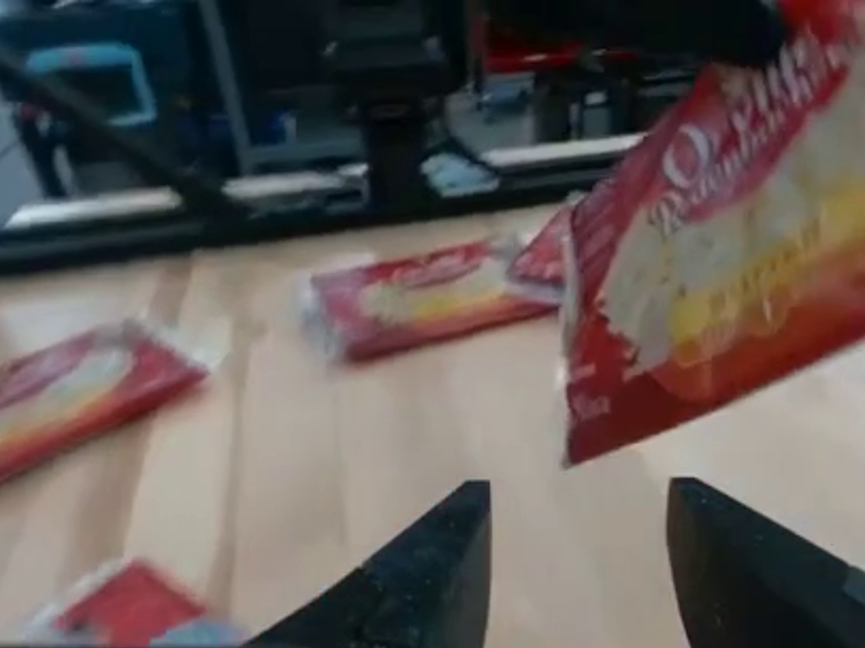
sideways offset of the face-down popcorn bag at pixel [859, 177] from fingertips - right: 64 millimeters
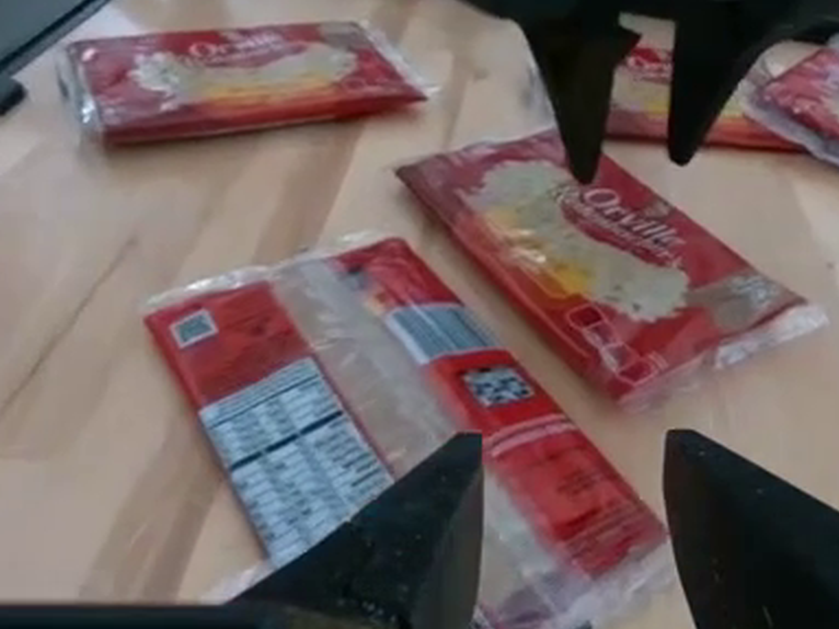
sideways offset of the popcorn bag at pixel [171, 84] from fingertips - left: 173 millimeters
